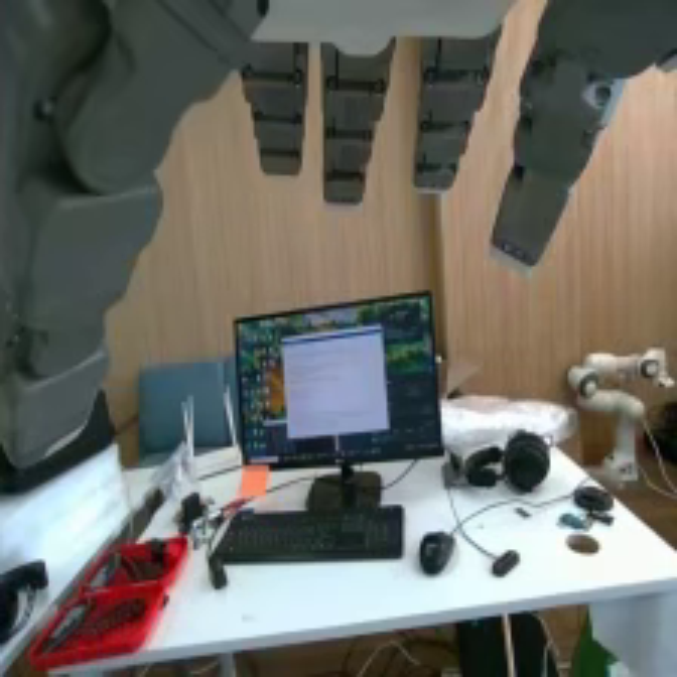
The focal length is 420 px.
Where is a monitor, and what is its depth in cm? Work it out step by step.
Pixel: (336, 382)
Edge pixels: (239, 404), (435, 391)
Size in the image = sqrt((435 - 239)^2 + (404 - 391)^2) = 196 px
Real size ≈ 53.1 cm
Depth = focal length * real size / size in the image = 420 * 53.1 / 196 = 113.8 cm
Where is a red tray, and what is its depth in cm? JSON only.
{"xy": [113, 602], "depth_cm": 85.1}
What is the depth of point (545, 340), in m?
2.572
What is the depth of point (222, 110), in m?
2.671
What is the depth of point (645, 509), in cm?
230.8
